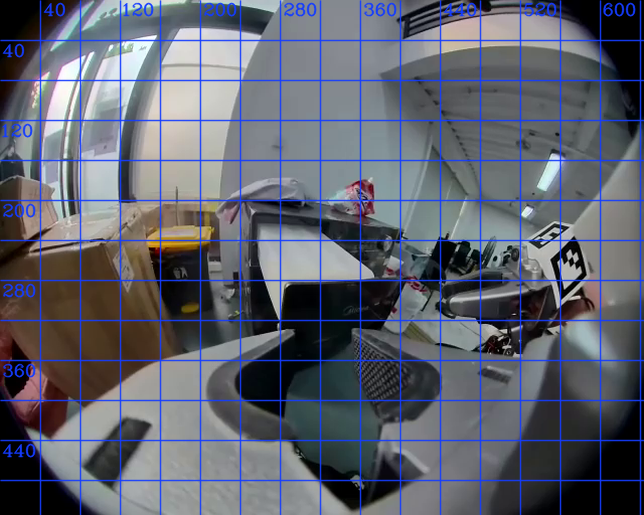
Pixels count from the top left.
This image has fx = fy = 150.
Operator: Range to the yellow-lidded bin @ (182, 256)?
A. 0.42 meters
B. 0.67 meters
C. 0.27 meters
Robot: B
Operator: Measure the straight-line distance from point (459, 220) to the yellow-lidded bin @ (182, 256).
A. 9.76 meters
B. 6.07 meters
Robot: B
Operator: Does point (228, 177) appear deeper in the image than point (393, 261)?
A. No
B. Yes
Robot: A
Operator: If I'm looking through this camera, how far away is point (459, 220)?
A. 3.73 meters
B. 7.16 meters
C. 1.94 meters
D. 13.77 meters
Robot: A
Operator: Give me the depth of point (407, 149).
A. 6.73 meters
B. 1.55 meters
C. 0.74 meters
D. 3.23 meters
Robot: B
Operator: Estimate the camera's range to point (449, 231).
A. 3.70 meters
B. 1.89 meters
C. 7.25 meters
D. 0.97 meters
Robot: A
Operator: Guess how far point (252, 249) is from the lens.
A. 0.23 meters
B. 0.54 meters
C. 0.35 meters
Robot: C
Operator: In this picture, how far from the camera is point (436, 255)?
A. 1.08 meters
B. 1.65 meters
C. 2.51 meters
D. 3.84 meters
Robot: C
